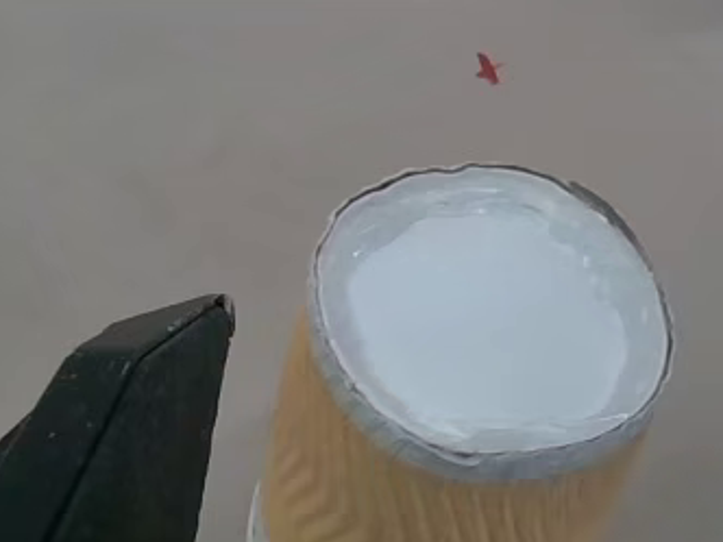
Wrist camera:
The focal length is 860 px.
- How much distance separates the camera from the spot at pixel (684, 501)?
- 0.186m
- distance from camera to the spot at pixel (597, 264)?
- 0.120m
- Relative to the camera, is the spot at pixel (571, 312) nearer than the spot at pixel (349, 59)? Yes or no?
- yes
